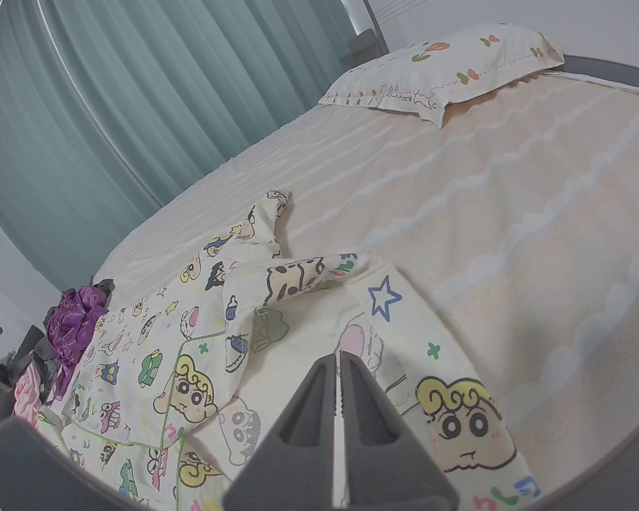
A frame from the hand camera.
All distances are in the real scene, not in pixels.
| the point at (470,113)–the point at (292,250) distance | 12 in |
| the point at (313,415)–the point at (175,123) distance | 62 in |
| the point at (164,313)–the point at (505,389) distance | 14 in |
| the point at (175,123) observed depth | 44 in |
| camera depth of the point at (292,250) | 9 in |
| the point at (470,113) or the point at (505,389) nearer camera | the point at (505,389) |
